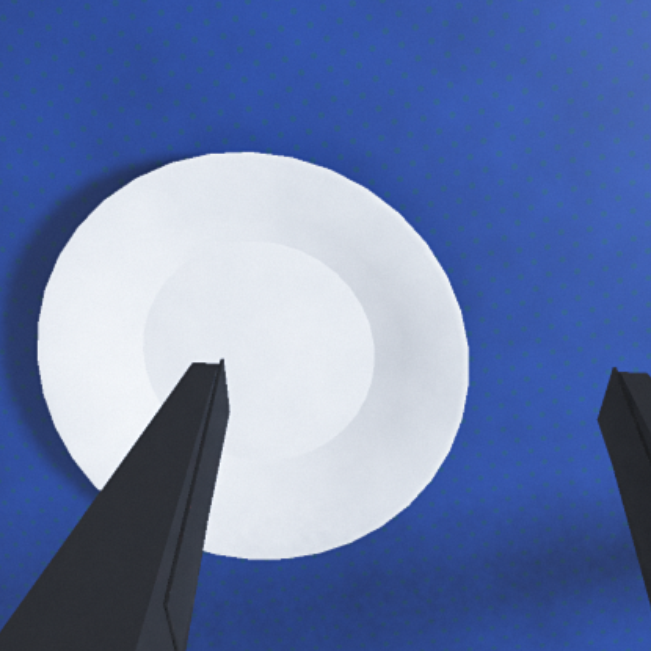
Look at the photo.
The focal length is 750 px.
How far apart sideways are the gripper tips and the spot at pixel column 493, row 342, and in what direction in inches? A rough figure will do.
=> Best guess: 2 inches right.
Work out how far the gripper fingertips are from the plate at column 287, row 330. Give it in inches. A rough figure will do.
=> approx 9 inches
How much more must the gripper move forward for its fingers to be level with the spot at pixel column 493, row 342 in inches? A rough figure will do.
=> Close to 7 inches.
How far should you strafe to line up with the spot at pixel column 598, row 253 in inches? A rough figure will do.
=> It's 4 inches right.
